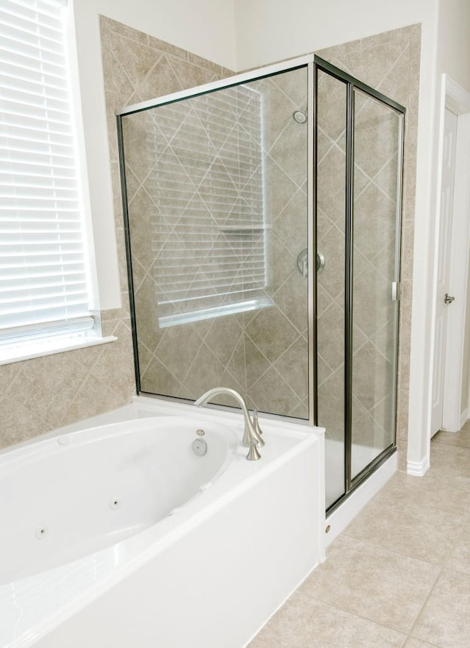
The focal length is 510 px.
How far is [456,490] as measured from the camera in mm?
2568

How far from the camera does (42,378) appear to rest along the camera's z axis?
2.10 m

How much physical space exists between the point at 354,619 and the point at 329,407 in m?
0.79

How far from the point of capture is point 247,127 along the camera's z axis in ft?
7.25

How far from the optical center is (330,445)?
2.20m

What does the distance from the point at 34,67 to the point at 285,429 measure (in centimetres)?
179

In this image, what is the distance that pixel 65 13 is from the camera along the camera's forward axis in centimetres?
214

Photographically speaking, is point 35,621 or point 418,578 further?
point 418,578

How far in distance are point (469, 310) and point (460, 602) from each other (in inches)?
77.7

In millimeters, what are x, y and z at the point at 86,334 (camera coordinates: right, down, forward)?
(-690, 48, 2374)

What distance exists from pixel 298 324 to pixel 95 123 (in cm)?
125

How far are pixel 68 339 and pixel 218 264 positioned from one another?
30.2 inches

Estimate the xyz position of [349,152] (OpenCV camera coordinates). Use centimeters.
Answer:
(48, -72, 215)

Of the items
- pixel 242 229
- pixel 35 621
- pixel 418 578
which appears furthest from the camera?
pixel 242 229

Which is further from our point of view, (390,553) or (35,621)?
(390,553)

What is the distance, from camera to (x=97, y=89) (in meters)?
2.25

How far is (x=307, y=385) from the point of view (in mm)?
2084

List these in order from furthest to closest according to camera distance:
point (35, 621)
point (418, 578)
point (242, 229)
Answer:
1. point (242, 229)
2. point (418, 578)
3. point (35, 621)

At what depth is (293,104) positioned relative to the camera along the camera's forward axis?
1.94 m

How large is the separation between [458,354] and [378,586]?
1.79m

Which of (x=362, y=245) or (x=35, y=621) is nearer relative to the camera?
(x=35, y=621)

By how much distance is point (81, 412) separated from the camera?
226cm

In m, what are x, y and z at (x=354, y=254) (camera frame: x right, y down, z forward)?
(0.53, -0.31, 2.27)
